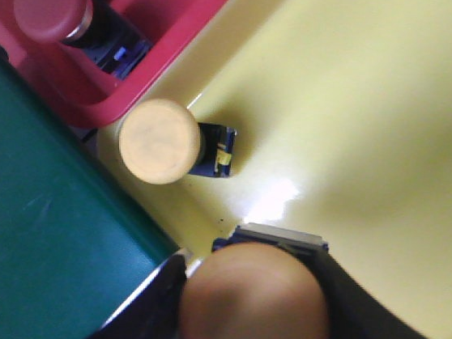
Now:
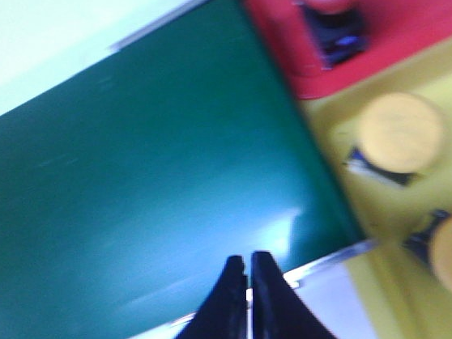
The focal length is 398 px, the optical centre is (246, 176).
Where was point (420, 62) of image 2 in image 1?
[198, 49]
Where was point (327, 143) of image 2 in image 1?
hidden
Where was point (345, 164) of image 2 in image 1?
hidden
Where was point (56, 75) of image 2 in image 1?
out of view
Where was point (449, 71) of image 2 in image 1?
[242, 43]
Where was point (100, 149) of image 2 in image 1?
out of view
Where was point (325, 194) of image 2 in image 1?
[118, 225]
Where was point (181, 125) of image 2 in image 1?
out of view
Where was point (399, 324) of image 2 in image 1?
hidden
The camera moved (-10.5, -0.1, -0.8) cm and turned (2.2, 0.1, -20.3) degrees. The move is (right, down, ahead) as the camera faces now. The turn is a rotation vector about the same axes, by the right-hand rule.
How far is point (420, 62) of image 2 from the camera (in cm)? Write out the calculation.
Same point in image 1: (198, 49)
Lens distortion: small
With the camera's turn undone = (198, 49) rotated by (-2.2, -0.1, 20.3) degrees = (242, 57)
Parallax in x = 242 - 420 = -178 px
Pixels from centre = 242 - 246 = -4 px
Depth = (focal length × move right - pixels from centre × move ahead) / parallax = (398 × (-10.5) - (-4) × (-0.8)) / (-178) = (-4179 - 3.2) / (-178) = -4182.2 / (-178) = 23.5 cm
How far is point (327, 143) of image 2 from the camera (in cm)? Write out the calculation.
Same point in image 1: hidden, so can't triangulate
Estimated depth ≈ 26.5 cm
